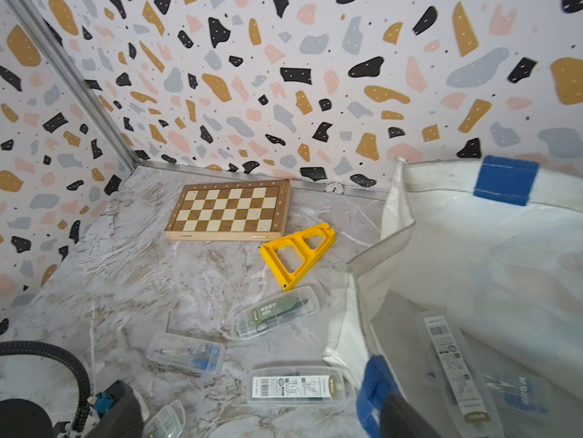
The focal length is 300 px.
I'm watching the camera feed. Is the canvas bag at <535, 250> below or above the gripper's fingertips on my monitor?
The canvas bag at <535, 250> appears above the gripper's fingertips in the picture.
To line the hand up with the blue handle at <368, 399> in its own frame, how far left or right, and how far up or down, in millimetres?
Go 69 millimetres right and 89 millimetres down.
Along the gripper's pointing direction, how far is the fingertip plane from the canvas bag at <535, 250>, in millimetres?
About 182 millimetres, forward only.
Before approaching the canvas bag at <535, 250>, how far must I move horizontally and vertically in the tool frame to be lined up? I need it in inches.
The gripper should go 9.9 inches right and 1.8 inches down.
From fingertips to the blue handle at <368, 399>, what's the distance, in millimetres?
133 millimetres from the fingertips.
